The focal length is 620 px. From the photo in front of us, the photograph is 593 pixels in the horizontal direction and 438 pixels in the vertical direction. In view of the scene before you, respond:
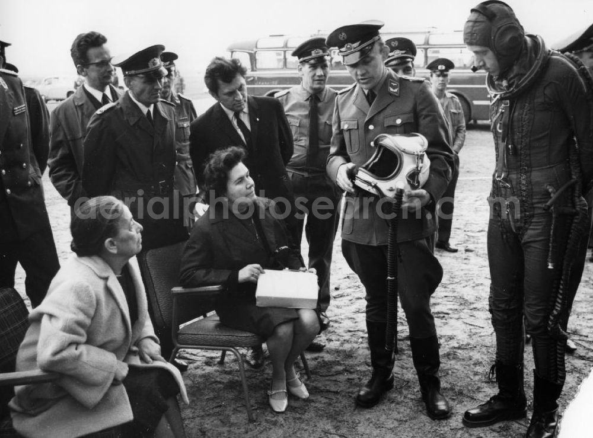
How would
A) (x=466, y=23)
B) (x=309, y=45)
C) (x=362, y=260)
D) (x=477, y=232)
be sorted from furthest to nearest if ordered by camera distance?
1. (x=477, y=232)
2. (x=309, y=45)
3. (x=362, y=260)
4. (x=466, y=23)

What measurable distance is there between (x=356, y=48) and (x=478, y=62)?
697 mm

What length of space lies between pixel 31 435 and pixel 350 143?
2.30 meters

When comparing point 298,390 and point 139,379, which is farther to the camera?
point 298,390

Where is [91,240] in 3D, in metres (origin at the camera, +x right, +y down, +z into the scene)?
(-0.91, 0.10, 2.76)

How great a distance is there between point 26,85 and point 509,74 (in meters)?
3.29

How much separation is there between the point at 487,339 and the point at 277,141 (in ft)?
6.97

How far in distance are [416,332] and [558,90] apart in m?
1.52

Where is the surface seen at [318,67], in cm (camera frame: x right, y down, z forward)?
(18, -127, 521)

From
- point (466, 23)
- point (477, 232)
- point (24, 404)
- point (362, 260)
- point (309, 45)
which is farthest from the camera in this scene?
point (477, 232)

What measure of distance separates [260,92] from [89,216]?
52.5 ft

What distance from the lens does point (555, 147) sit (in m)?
3.00

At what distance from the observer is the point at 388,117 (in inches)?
140

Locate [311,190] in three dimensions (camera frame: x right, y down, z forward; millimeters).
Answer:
(123, -232, 5055)

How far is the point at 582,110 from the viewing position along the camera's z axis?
2898 mm

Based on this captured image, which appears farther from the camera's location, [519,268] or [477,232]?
[477,232]

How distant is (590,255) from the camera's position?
6.51 m

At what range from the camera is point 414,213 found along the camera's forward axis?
11.6ft

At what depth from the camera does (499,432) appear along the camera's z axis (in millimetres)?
3338

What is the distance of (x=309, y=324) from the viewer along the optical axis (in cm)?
370

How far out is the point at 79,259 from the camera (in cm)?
275

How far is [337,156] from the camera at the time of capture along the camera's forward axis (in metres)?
3.86

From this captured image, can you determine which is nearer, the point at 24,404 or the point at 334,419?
the point at 24,404
